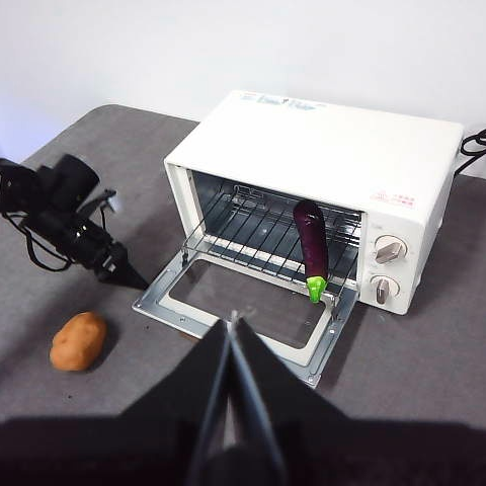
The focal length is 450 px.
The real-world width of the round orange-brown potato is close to 2.6 inches.
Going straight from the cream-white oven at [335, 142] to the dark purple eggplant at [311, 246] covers 5.9 inches.
